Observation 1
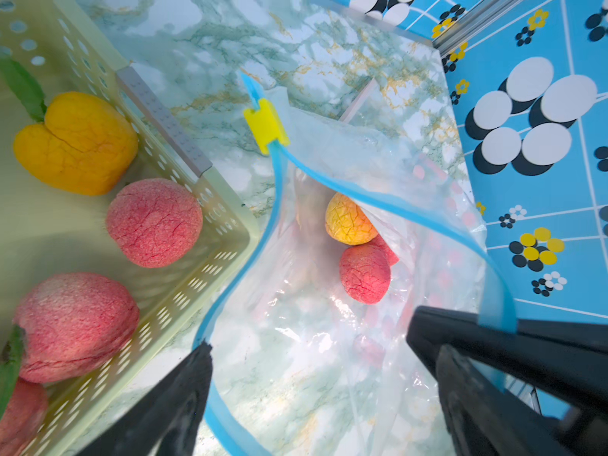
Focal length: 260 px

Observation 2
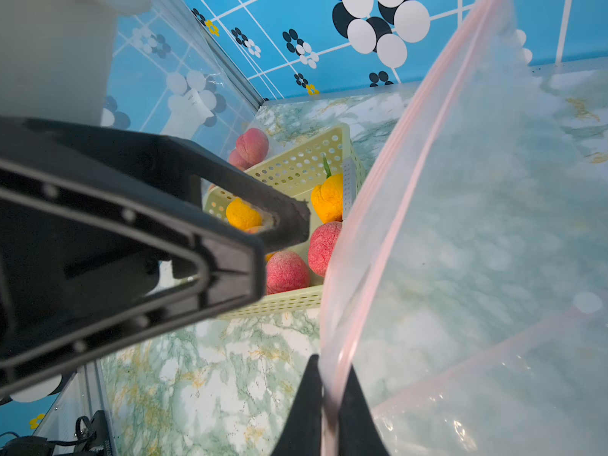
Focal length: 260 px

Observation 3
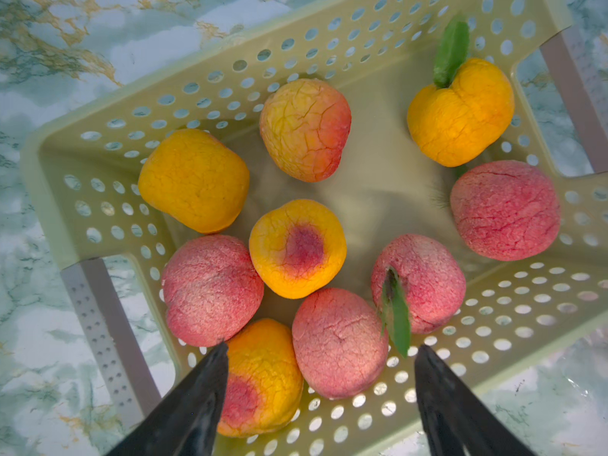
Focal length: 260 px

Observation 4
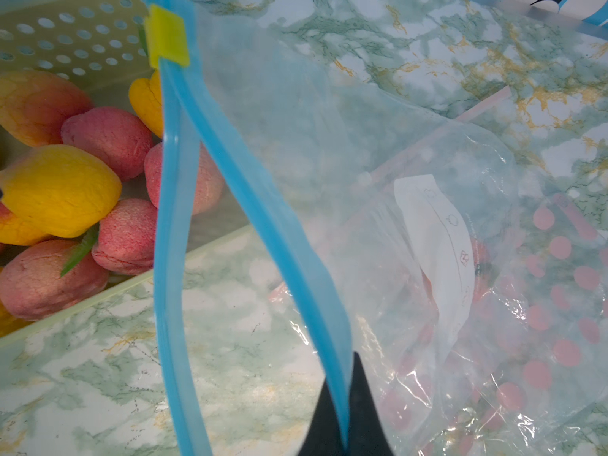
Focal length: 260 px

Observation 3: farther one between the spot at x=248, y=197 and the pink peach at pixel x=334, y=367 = spot at x=248, y=197
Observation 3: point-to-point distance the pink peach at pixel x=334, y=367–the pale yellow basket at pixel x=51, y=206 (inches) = 6.8
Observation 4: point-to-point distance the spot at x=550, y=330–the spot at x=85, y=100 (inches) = 22.9
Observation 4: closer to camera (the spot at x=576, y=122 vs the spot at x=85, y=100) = spot at x=85, y=100
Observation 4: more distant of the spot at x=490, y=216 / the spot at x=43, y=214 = spot at x=490, y=216
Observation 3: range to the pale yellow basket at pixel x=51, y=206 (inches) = 5.2
